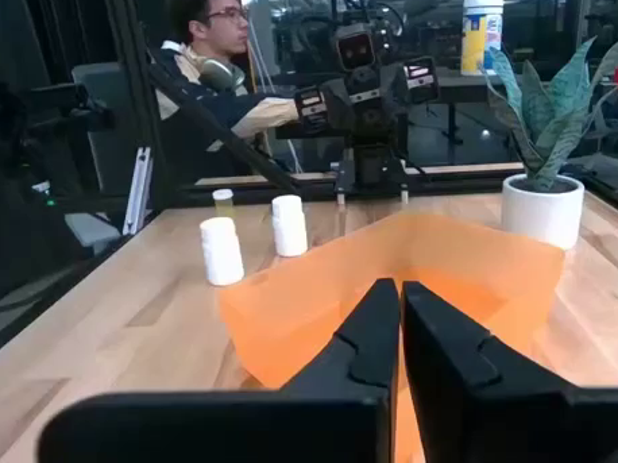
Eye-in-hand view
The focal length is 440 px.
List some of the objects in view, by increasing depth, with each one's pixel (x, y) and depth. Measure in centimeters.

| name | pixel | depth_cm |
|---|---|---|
| orange translucent bin | [278, 319] | 38.6 |
| small bottle with white cap | [220, 244] | 47.5 |
| small bottle with white cap | [290, 239] | 54.5 |
| small bottle with white cap | [224, 205] | 61.8 |

